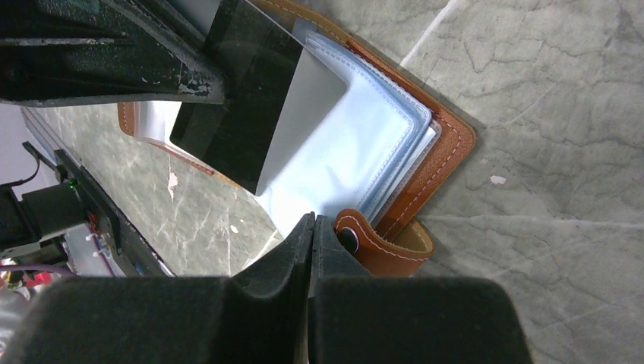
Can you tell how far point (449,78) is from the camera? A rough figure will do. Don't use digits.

ten centimetres

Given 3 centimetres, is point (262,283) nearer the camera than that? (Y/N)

N

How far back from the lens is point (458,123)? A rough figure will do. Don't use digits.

ten centimetres

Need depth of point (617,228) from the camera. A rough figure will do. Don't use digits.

nine centimetres

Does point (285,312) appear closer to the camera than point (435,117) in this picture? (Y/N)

Y

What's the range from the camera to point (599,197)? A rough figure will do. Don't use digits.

nine centimetres

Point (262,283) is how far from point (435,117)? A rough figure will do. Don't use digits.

seven centimetres

